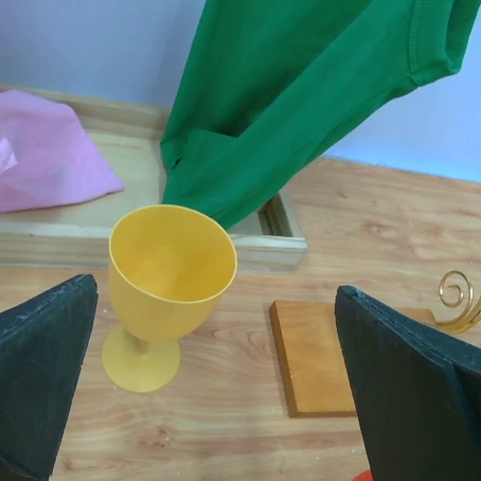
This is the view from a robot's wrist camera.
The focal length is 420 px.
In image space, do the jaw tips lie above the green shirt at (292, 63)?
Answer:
no
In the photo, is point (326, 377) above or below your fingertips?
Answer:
below
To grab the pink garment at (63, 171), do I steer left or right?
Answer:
left
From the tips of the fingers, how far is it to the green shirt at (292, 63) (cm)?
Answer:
32.8
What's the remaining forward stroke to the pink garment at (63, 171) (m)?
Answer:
0.290
